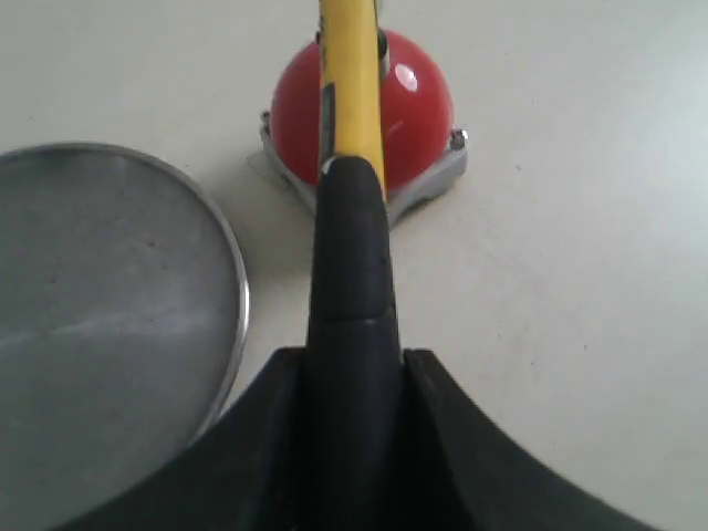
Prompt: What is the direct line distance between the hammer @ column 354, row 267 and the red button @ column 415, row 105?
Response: That's roughly 16 cm.

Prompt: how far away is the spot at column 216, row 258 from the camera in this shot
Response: 28 cm, roughly.

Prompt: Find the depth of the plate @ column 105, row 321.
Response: I'd say 27 cm.

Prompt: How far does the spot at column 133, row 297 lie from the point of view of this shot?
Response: Depth: 28 cm.

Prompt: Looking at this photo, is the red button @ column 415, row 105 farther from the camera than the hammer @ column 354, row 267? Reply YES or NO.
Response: YES

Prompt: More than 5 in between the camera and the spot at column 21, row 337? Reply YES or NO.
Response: YES

